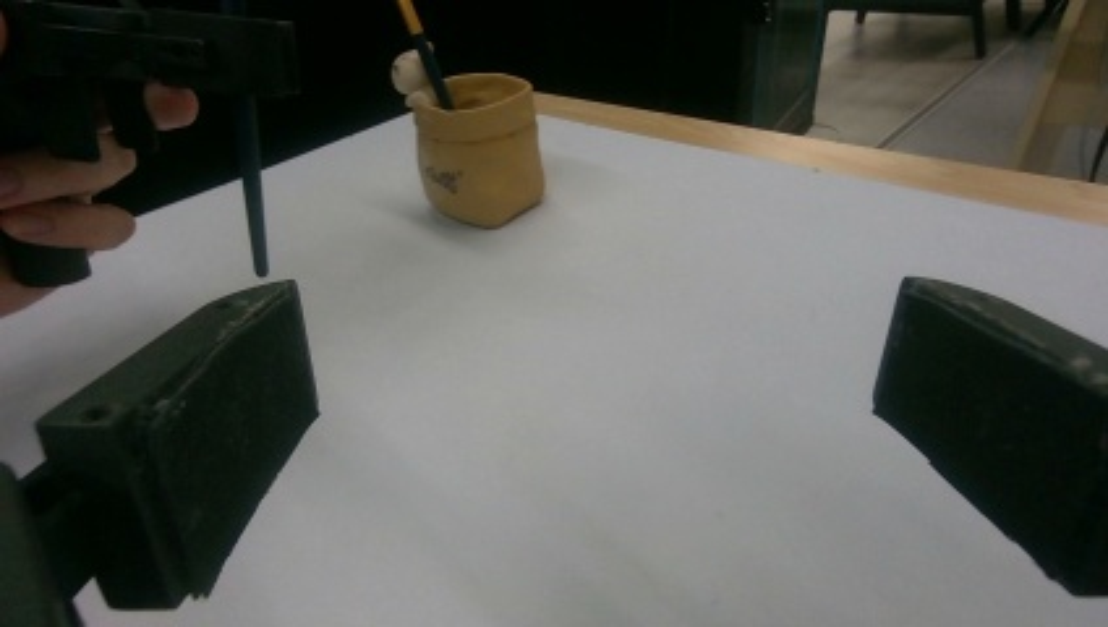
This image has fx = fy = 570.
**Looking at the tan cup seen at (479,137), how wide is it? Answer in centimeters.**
7.6cm

